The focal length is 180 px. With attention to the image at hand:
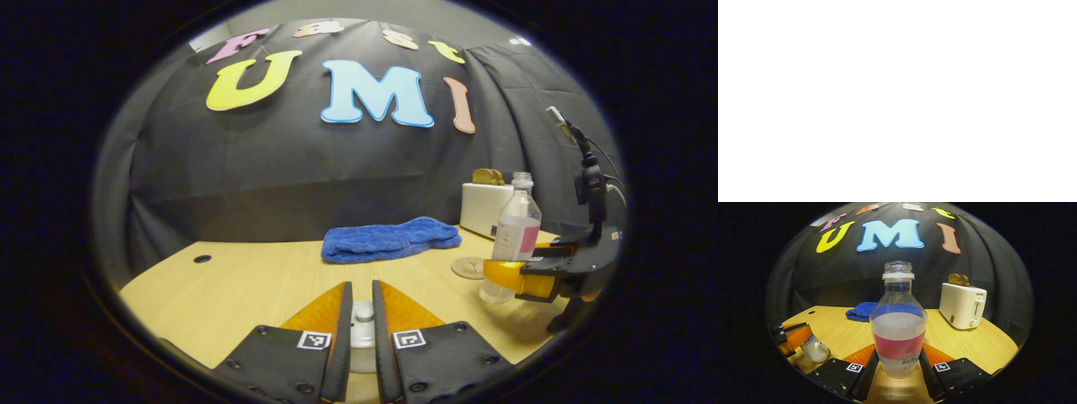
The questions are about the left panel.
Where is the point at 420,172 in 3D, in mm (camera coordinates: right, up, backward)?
(197, 127, -542)

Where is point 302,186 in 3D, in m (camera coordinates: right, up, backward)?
(-0.161, 0.068, -0.484)

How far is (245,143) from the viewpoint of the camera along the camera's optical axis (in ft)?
1.394

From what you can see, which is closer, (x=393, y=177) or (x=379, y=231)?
(x=379, y=231)

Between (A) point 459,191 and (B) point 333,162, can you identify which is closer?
(B) point 333,162

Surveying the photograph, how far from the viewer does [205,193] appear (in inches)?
16.13

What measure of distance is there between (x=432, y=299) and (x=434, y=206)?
1.344 ft

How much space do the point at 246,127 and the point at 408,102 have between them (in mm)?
527

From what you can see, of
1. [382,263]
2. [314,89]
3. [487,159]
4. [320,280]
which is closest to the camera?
[320,280]

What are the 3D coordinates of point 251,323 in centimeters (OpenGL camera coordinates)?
(-14.4, -17.7, -15.7)

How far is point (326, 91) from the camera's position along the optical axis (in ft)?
1.461

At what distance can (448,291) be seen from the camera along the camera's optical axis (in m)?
0.235

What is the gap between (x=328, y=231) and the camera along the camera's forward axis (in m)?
0.521

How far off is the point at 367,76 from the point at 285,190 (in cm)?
51.0

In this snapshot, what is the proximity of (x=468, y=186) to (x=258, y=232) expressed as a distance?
2.253 feet

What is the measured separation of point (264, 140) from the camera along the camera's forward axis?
43.8cm

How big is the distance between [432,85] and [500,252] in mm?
690

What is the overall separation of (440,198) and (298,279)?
514mm

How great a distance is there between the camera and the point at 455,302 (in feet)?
0.670

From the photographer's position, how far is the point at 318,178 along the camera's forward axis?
1.606ft

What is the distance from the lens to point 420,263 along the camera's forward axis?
35.7cm

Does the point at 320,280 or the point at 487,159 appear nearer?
the point at 320,280

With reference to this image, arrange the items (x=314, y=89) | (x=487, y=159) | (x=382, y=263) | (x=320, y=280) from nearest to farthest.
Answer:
(x=320, y=280) < (x=382, y=263) < (x=314, y=89) < (x=487, y=159)
